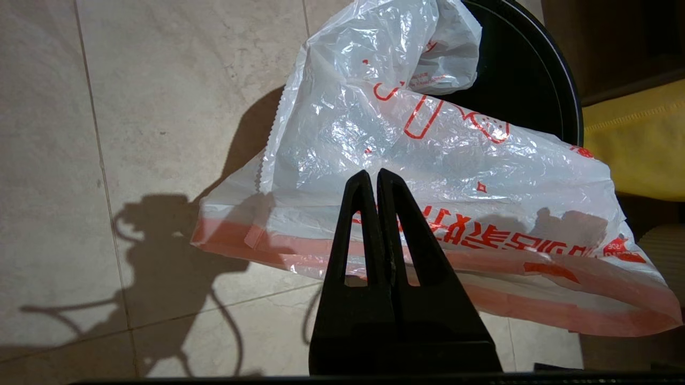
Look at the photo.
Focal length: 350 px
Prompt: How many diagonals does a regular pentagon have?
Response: A regular pentagon has five diagonals.

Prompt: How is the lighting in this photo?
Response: Bright overhead light with strong shadows

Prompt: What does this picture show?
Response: A black two-fingered gripper is held over a white plastic bag with red print, which lies partly across a round black container on a tiled floor.

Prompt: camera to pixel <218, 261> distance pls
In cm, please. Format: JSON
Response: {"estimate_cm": 49.8}

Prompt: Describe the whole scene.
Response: A crinkled, mostly white plastic bag with red lettering and a pinkish border is draped across a round black container and the beige tiled floor. Black gripper fingers reach in from the bottom, and a dark shadow falls on the tiles to the left. Something yellow is partly visible at the right edge.

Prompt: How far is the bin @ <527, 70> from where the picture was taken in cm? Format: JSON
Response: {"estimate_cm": 35.9}

